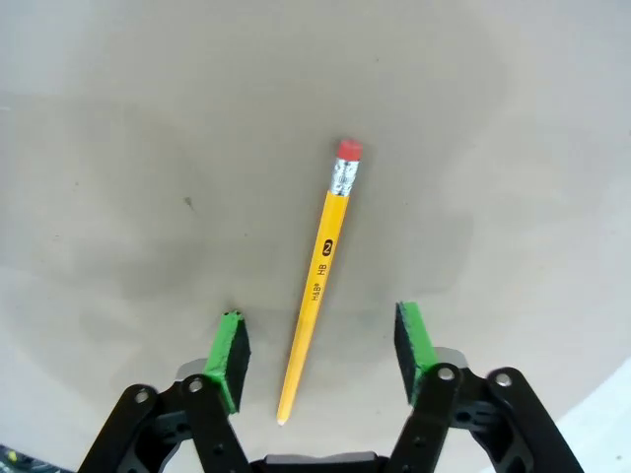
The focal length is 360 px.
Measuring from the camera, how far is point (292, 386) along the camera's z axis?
0.177 metres

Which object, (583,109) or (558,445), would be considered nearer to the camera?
(558,445)

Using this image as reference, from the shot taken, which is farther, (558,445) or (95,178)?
(95,178)

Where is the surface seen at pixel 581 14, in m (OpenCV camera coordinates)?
(0.096, -0.084, 0.083)

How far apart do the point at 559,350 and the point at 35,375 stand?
0.363 meters

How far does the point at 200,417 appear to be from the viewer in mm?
83

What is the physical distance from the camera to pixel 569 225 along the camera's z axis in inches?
5.61

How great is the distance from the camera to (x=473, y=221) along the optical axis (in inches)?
5.25

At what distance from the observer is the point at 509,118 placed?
0.108 m

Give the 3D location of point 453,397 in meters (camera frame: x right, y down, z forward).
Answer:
(0.037, 0.042, 0.086)

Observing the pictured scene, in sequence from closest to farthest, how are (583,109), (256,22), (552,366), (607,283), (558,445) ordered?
(558,445) → (256,22) → (583,109) → (607,283) → (552,366)

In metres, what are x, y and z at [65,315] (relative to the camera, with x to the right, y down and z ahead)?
(-0.118, 0.034, 0.137)

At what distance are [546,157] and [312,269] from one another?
104mm

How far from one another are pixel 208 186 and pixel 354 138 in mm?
49

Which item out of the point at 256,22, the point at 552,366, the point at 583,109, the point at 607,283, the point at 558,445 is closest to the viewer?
the point at 558,445

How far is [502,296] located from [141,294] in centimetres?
17.0

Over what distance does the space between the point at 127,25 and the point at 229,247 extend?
83 millimetres

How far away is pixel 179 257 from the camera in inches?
4.97

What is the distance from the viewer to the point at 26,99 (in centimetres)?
8.1

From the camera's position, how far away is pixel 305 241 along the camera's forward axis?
0.423 ft

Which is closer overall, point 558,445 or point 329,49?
point 558,445

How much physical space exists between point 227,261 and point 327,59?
7.9cm

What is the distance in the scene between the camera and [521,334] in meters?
0.191
